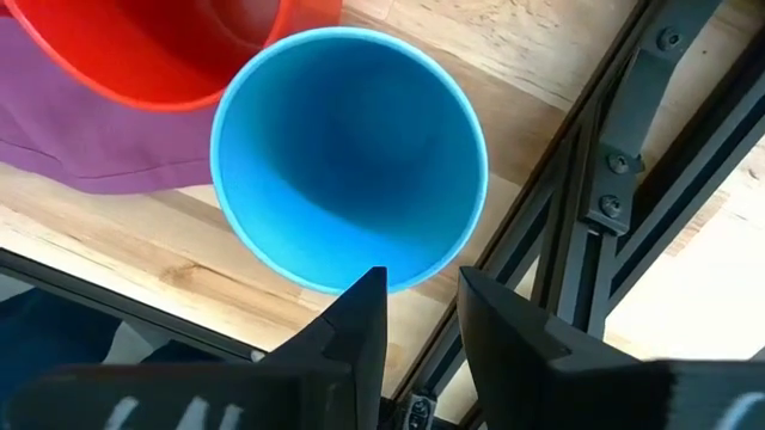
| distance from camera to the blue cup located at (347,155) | 19.7 cm |
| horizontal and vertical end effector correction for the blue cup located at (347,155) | Left: 3.2 cm and up: 1.5 cm |
